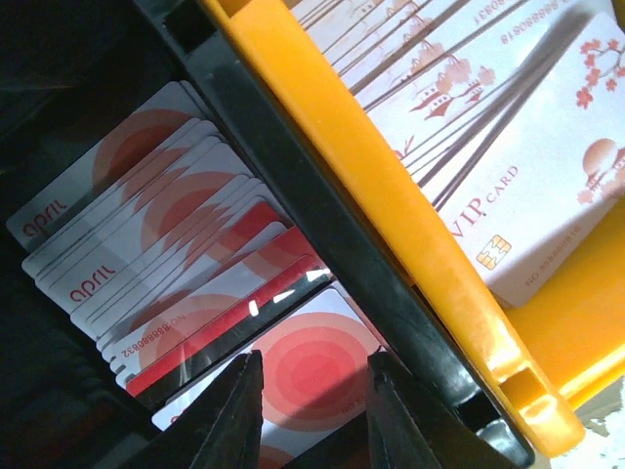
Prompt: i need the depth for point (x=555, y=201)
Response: 13.4 cm.

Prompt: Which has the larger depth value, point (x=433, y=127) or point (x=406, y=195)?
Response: Point (x=433, y=127).

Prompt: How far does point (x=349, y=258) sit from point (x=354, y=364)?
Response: 7.3 cm.

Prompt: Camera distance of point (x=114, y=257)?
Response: 13.2 cm.

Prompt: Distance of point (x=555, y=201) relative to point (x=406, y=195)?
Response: 8.6 cm.

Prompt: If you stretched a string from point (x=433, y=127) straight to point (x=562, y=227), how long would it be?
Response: 5.9 cm.

